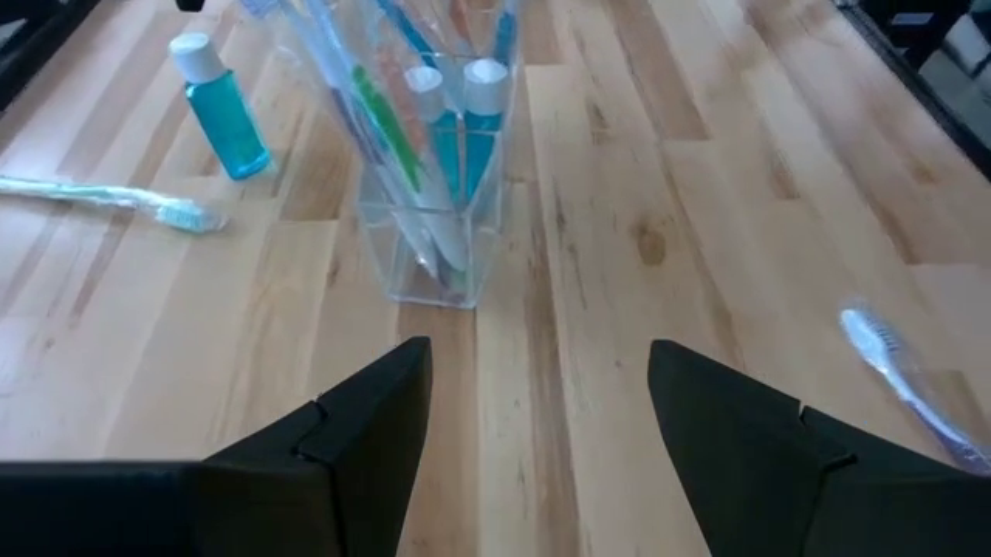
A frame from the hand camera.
(1) Left or right: which way must the jaws travel to line up with the toothbrush at (883, 348)?
Solution: right
(2) Tell me the distance from the viewpoint to the toothbrush at (883, 348). [m] Number only.
Solution: 0.265
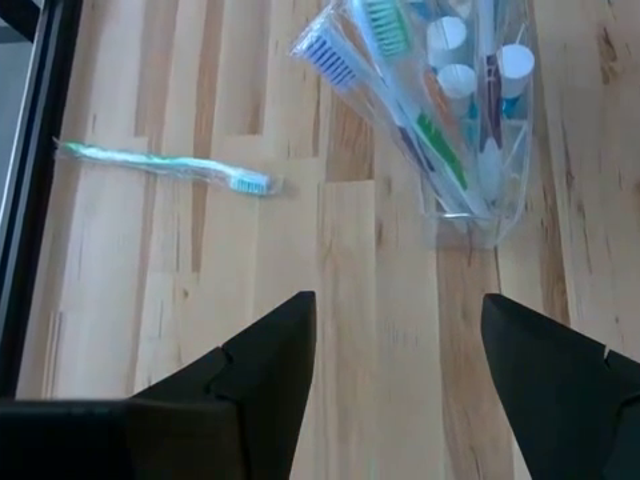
(3) Left or right: which way must the jaws travel to line up with the toothbrush at (250, 182)?
Solution: left
(4) Tell me the distance from the viewpoint to the toothbrush at (250, 182). [m] Number only.
Solution: 0.330
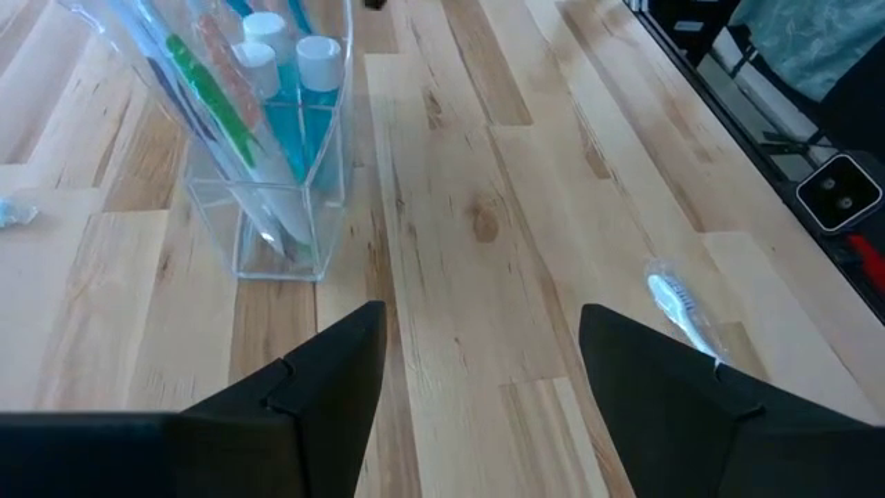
(5) Left or right: which way must the jaws travel to line up with the toothbrush at (674, 299)?
Solution: right
(6) Tell me the distance from the viewpoint to the toothbrush at (674, 299). [m] Number only.
Solution: 0.277
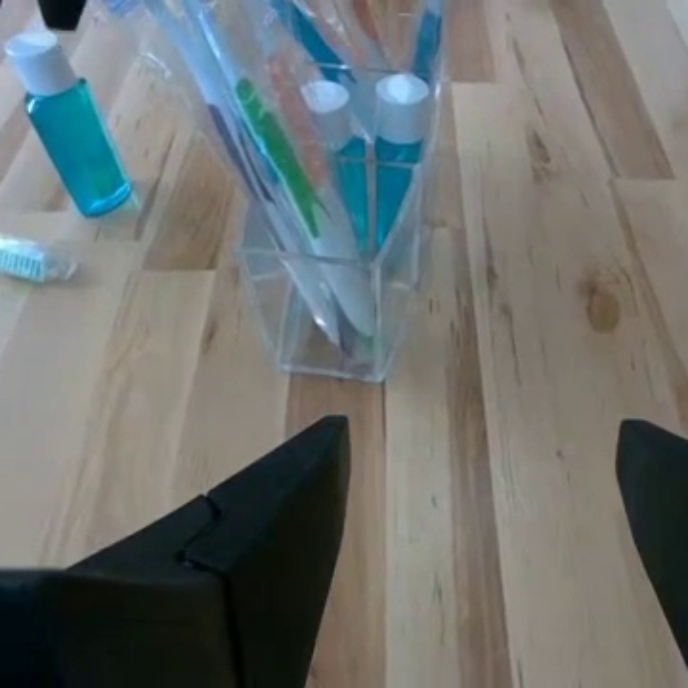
(7) Left or right: which way must the jaws travel to line up with the plastic-wrapped toothbrush at (14, 257)?
Solution: left
(8) Tell me the distance from the viewpoint to the plastic-wrapped toothbrush at (14, 257). [m] Number only.
Solution: 0.305
